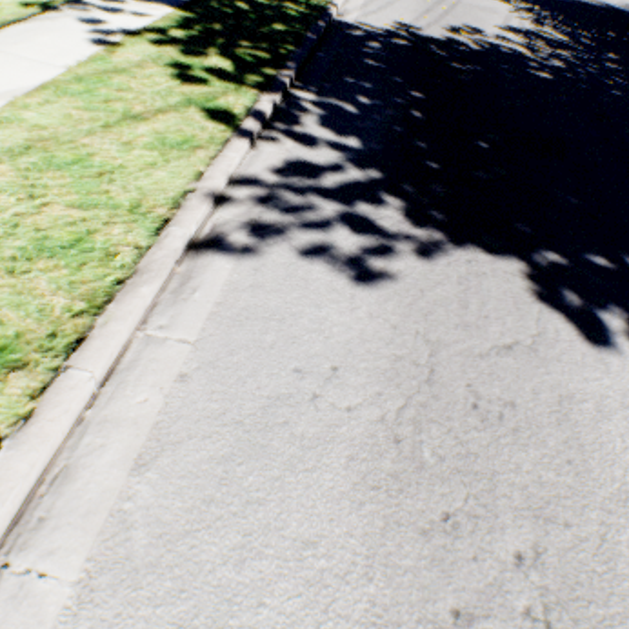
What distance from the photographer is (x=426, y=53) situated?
8958mm

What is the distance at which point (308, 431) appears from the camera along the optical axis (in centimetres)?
313

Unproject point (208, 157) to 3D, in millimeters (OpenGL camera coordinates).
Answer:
(-916, 1362, -4829)

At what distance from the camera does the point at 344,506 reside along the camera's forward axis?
2872 mm

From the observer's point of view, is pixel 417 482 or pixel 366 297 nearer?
pixel 417 482

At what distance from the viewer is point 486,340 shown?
3.93m

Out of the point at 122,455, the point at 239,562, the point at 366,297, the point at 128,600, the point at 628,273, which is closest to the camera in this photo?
the point at 128,600

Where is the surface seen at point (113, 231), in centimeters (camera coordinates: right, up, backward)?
(-135, 57, -384)

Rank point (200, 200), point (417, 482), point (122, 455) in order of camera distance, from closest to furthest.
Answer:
point (122, 455), point (417, 482), point (200, 200)

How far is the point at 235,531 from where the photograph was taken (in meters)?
2.68

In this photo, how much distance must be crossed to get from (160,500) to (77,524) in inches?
13.6

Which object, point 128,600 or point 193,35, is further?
point 193,35

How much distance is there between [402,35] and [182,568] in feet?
30.9

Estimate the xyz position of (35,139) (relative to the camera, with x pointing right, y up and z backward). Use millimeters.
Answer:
(-2260, 1427, -4507)

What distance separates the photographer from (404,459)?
313cm

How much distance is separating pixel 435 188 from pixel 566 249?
1.28 m

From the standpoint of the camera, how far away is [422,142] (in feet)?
20.3

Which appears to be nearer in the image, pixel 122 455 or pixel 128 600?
pixel 128 600

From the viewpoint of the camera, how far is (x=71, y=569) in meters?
2.45

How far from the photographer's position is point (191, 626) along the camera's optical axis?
7.85 feet

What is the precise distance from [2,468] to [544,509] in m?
2.51

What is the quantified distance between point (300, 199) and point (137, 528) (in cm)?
297

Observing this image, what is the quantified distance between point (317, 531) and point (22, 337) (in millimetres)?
1764
